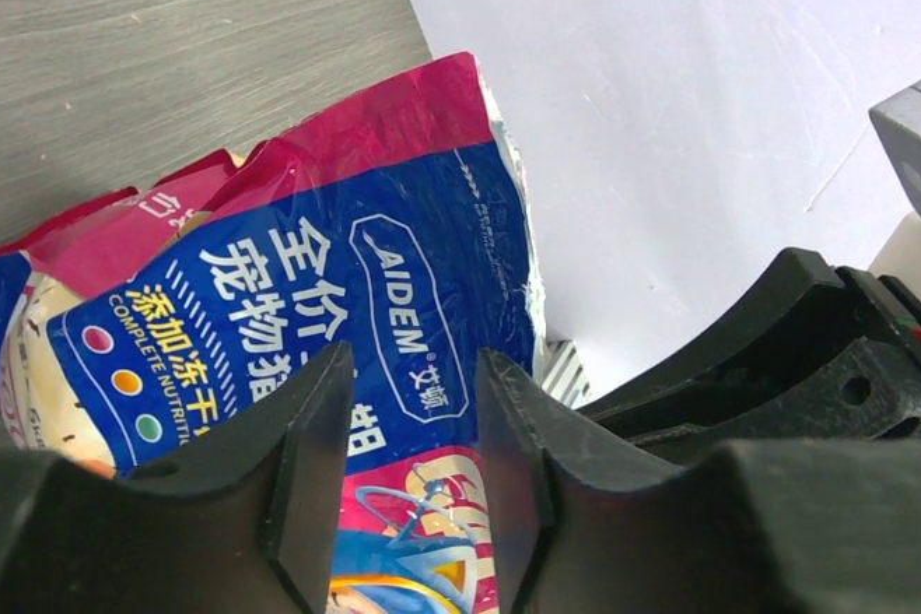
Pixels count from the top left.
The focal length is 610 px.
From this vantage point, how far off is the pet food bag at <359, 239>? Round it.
approx. 18 centimeters
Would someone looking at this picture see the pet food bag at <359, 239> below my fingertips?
no
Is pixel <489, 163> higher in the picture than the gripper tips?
yes
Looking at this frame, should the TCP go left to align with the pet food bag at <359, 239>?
yes
